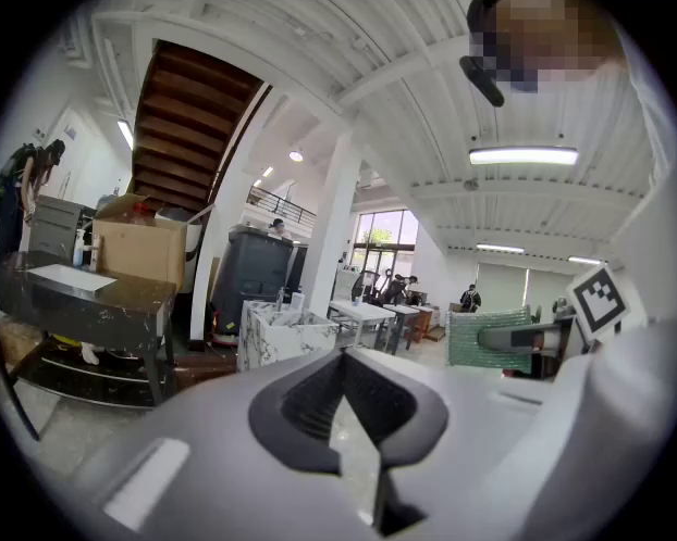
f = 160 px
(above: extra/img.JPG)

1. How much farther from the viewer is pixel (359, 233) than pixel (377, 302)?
Approximately 3.62 m
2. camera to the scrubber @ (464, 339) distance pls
Approximately 0.19 m
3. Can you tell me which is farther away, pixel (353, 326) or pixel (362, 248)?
Pixel (362, 248)
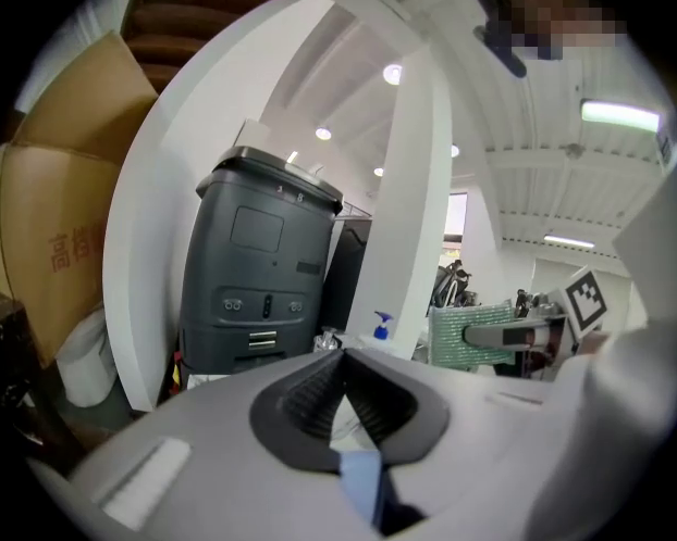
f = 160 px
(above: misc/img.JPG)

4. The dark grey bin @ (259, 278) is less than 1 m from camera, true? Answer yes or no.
Yes
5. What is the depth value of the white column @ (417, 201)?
Approximately 0.51 m
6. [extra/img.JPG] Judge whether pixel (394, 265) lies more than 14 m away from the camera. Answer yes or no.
No
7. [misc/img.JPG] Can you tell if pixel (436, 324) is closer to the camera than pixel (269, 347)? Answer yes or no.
Yes
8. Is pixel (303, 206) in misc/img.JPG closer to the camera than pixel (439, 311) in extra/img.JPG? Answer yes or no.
Yes
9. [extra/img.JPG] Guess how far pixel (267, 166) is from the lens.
Approximately 4.73 m
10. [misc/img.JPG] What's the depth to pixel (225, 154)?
Approximately 0.38 m
